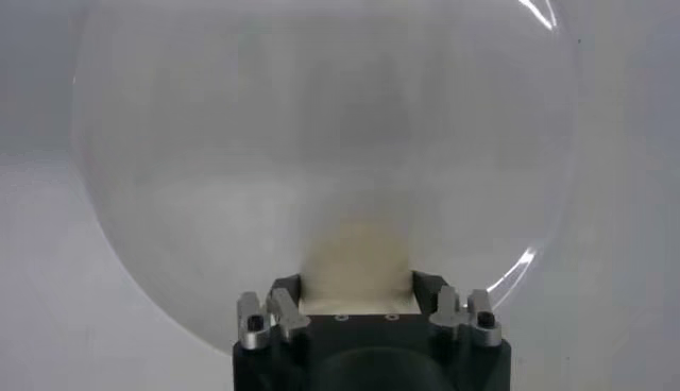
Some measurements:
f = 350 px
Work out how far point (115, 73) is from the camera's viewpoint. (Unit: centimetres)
Its depth is about 19.7 centimetres.
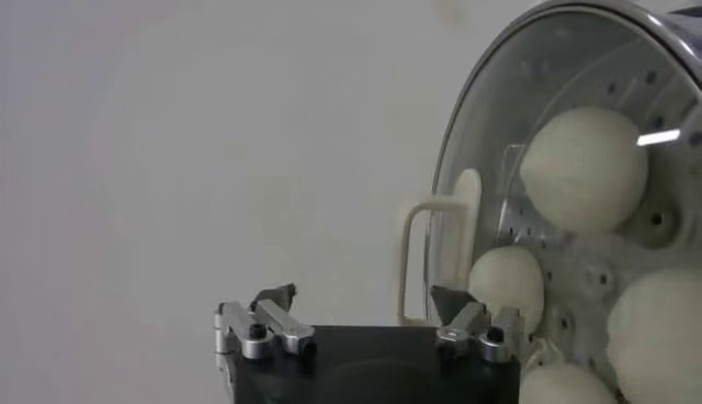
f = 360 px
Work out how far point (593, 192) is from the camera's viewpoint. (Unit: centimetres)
Its depth is about 23.2 centimetres.
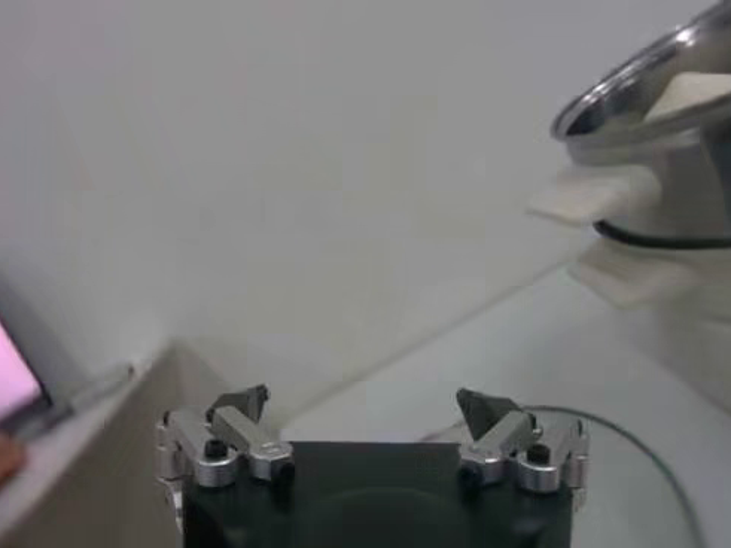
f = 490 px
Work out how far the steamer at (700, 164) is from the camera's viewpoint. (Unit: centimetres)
Its depth is about 23.8 centimetres.
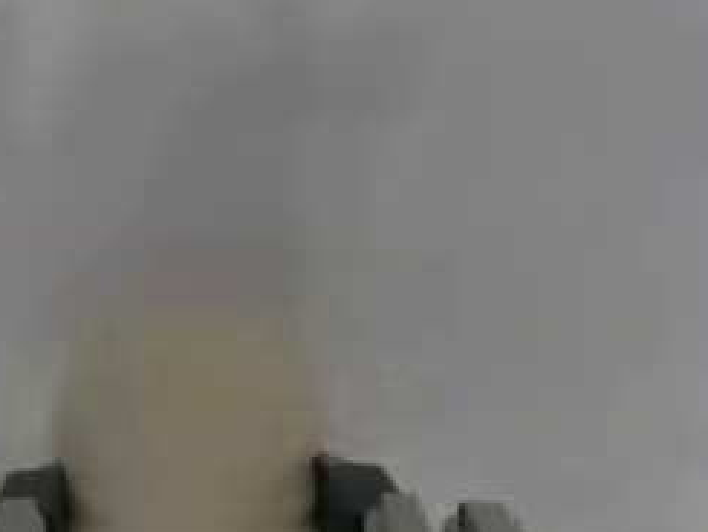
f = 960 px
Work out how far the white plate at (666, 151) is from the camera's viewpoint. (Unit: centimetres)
Its depth is about 25.7 centimetres.
